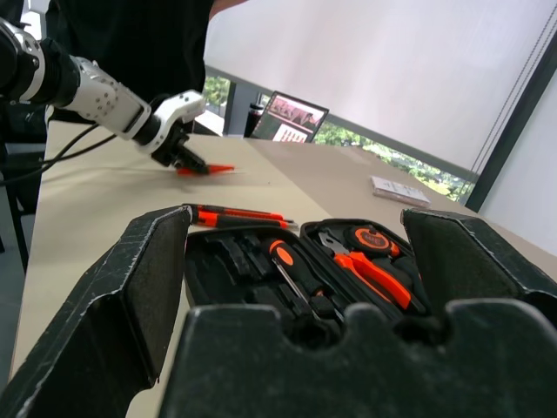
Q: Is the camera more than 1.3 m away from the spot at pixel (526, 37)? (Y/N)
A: N
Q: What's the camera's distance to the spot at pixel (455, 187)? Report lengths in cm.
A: 87.8 cm from the camera.
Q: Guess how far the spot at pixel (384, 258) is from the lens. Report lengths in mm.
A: Close to 405 mm.
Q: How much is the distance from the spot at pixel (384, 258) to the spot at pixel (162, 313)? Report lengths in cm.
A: Approximately 36.6 cm.
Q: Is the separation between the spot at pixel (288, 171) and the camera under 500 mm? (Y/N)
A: N
